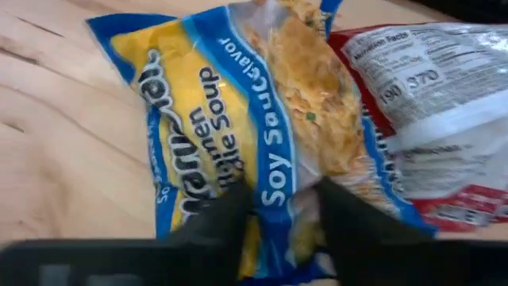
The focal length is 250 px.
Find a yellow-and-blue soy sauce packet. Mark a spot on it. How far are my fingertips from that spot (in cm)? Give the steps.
Where the fingertips would meet: at (283, 185), depth ≈ 10.9 cm
Yellow-and-blue soy sauce packet: at (239, 76), depth ≈ 10.1 cm
Forward = object depth − fingertip depth = 10.1 − 10.9 = -0.8 cm
Right of the fingertips ≈ -1.8 cm
Down from the fingertips ≈ -4.5 cm
Straight-line distance = √(forward² + right² + down²) = √((-0.8)² + (-1.8)² + (-4.5)²) = 4.9 cm
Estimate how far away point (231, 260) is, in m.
0.08
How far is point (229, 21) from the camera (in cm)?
10.9
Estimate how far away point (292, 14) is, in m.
0.11
